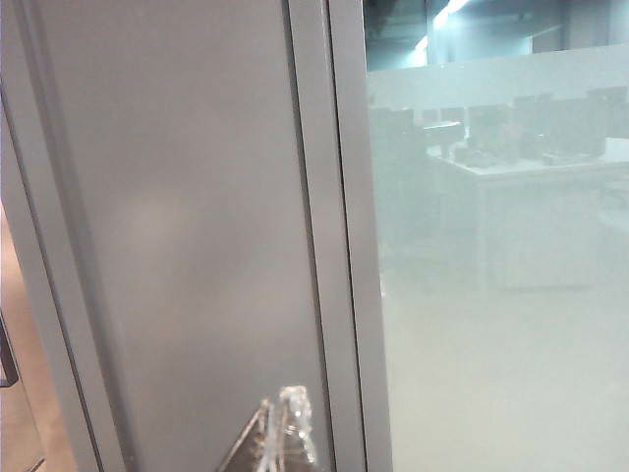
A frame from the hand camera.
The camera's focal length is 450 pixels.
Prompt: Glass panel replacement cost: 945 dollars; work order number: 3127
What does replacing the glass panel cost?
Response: 945 dollars

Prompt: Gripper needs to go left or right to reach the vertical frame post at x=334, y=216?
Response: right

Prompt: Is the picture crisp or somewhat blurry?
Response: Somewhat blurry

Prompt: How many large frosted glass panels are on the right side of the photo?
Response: There is one large frosted glass panel on the right.

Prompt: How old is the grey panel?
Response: The photo can't show how old the grey panel is.

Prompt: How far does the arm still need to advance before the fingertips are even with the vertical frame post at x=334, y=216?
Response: 10 inches

